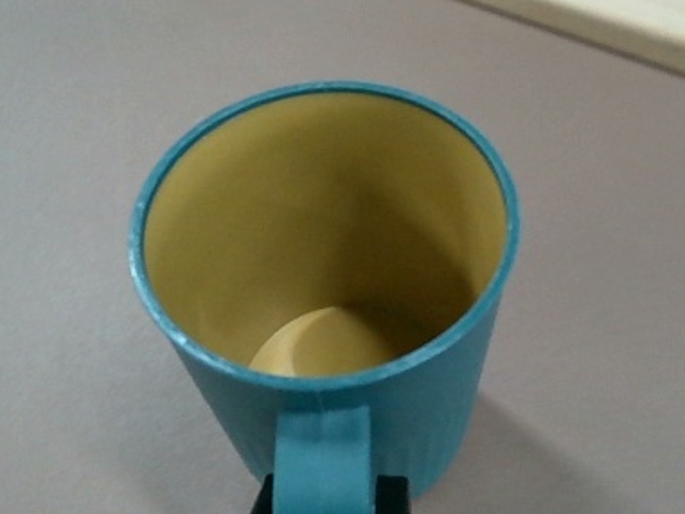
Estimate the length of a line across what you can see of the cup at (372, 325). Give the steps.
True size ≈ 11.1 cm
Opposite edges: (250, 97), (447, 464)
Size in pixels = √((447 - 250)² + (464 - 97)²) = 417 px
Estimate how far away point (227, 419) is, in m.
0.159
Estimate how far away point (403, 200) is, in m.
0.196
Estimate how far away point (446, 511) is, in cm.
21.9
